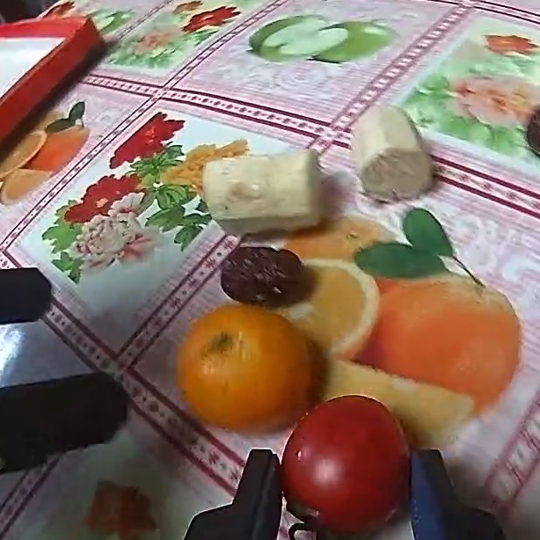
Input: A bar sliding in from the left side of the image would reach which one last, the round red tomato at (345, 475) or the orange tangerine at (243, 365)?
Output: The round red tomato
Input: Suppose the round red tomato at (345, 475) and the orange tangerine at (243, 365) switched positions. On which side of the orange tangerine at (243, 365) would the round red tomato at (345, 475) then be, right or left?
Output: Left
